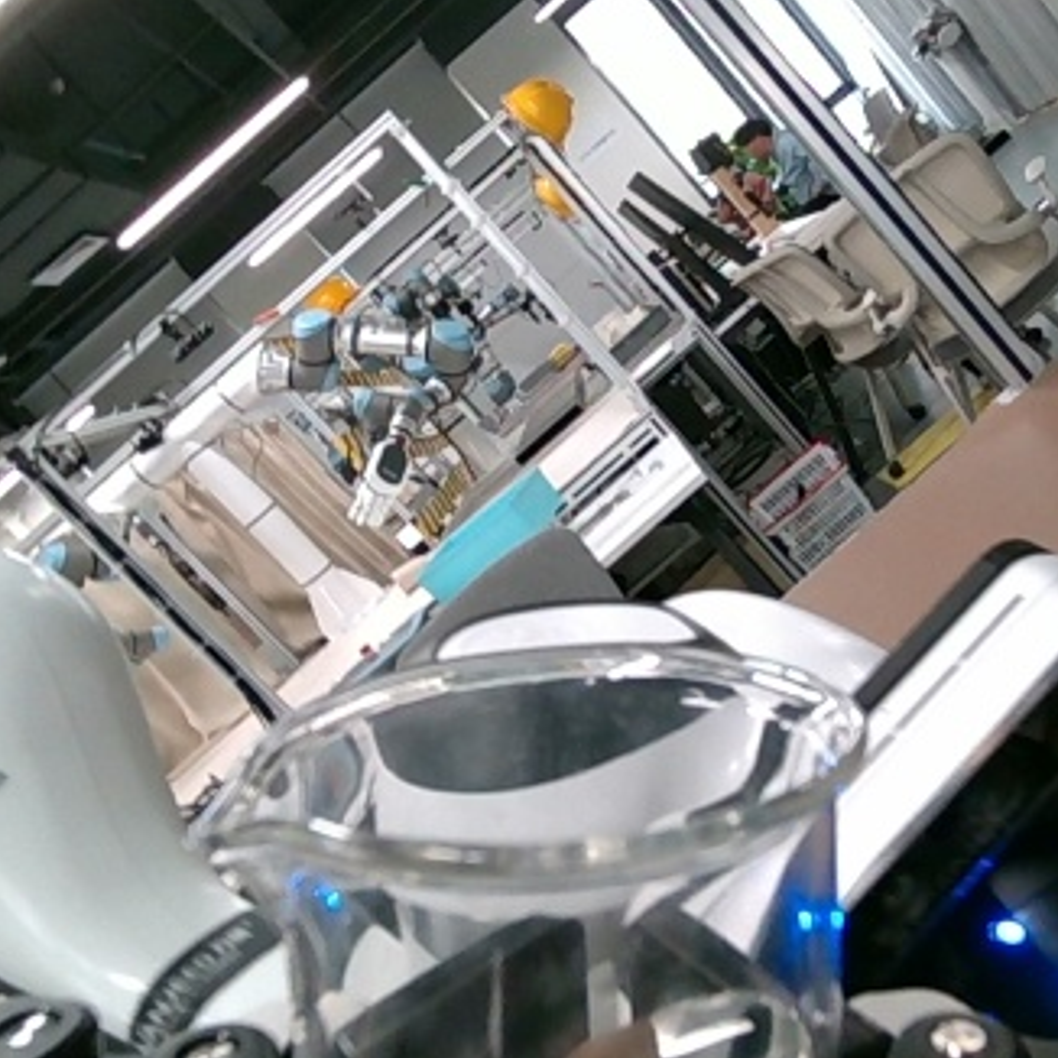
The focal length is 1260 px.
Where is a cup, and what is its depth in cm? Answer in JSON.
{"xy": [540, 864], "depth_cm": 10.0}
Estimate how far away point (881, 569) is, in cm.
122.5
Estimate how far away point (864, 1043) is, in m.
0.115
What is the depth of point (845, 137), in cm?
127.0
